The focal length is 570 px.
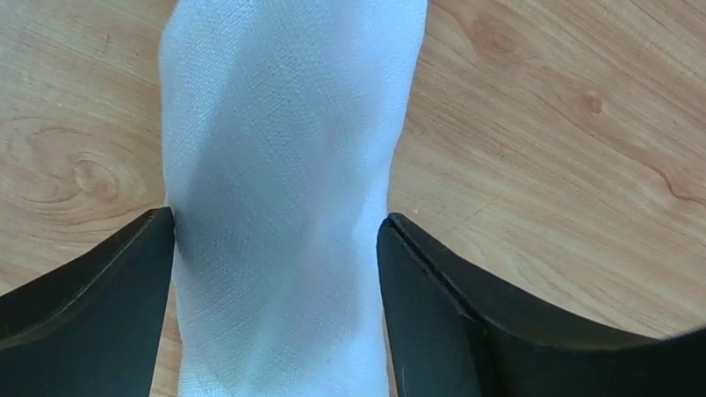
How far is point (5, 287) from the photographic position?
0.536 feet

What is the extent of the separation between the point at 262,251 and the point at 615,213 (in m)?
0.15

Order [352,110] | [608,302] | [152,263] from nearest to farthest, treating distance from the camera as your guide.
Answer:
[152,263], [352,110], [608,302]

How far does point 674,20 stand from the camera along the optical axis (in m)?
0.22

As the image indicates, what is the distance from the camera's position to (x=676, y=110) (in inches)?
9.12

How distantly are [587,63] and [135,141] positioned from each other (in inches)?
6.23

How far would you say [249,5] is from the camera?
12.4cm

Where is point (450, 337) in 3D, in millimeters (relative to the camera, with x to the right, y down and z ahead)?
(14, 21, 89)

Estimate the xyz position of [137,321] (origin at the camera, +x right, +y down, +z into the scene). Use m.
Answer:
(-0.043, 0.025, 0.110)

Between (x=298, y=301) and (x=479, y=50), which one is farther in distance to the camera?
(x=479, y=50)

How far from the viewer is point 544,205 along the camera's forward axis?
22.5 cm

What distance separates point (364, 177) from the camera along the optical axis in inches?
6.15

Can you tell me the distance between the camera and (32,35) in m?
0.14

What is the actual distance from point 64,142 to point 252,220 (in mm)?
64

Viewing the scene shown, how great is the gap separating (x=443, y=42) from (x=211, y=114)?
90mm

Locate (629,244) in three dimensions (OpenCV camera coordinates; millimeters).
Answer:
(110, 18, 246)

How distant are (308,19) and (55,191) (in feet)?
0.30

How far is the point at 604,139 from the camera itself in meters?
0.22

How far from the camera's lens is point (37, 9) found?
142 mm

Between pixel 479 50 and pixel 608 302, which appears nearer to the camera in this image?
pixel 479 50

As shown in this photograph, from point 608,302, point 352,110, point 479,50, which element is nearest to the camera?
point 352,110

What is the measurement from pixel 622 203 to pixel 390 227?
141mm
